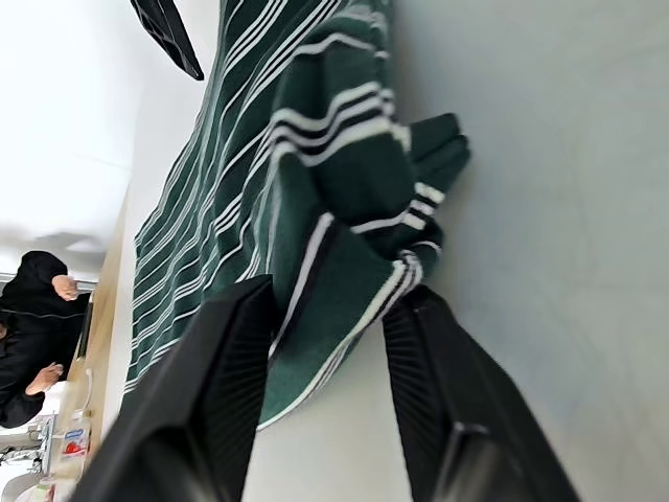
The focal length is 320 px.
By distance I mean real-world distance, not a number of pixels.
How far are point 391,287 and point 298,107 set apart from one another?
2.11 inches

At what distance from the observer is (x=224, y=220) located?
16.5 cm

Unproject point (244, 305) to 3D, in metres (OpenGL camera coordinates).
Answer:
(-0.021, -0.009, -0.071)

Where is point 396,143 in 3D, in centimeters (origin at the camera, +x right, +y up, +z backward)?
(1.5, 3.0, -7.7)

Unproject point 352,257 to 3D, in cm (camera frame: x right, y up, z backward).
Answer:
(0.4, 0.2, -7.3)

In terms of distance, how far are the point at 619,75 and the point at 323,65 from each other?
7.7 centimetres

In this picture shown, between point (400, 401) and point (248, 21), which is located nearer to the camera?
point (400, 401)

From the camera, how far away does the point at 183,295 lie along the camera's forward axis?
8.92 inches

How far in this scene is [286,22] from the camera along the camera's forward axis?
149 millimetres

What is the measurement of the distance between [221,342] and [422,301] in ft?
0.143

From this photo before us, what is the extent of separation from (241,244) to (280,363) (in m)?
0.073

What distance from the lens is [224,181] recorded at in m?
0.164

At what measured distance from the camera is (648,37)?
0.078 metres

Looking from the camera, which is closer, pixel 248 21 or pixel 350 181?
pixel 350 181

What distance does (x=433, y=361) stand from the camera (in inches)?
2.38

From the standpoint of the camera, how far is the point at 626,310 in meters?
0.072

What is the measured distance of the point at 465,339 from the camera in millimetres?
64

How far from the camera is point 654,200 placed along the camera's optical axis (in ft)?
0.235

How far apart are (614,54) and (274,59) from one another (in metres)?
0.125
